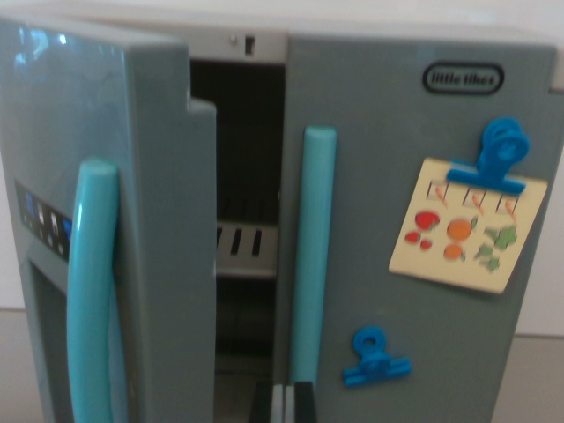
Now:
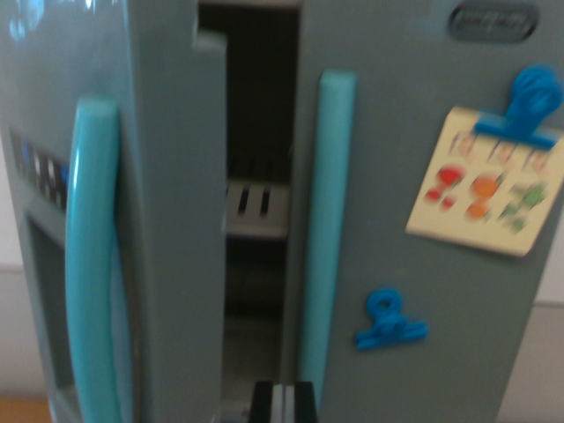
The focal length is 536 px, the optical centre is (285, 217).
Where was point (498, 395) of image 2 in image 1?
out of view
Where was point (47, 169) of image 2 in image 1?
[50, 220]
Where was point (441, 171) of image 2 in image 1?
[418, 215]
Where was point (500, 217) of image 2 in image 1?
[476, 257]
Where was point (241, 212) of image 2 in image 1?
[233, 252]
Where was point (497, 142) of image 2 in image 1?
[468, 188]
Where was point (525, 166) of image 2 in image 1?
[497, 209]
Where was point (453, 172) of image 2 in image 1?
[429, 216]
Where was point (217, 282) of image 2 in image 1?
[208, 324]
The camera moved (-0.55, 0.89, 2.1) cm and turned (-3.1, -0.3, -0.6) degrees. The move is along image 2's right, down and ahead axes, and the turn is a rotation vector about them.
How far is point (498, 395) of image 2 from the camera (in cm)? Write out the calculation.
In image 1: out of view, so can't triangulate
Depth ~ 39.7 cm
